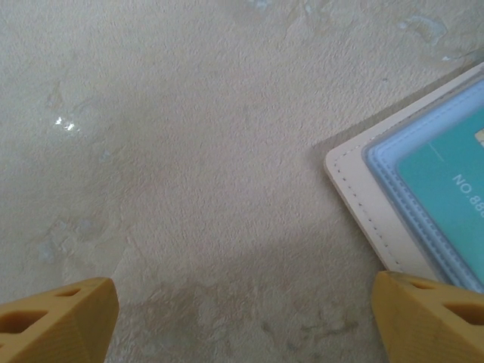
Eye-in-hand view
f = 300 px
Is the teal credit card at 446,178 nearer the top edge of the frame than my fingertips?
yes
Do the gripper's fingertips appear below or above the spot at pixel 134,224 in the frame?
below
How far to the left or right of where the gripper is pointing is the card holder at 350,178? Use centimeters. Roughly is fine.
right: 4 cm
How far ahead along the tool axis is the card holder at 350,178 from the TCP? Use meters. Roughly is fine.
0.02 m
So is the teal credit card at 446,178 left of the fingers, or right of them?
right
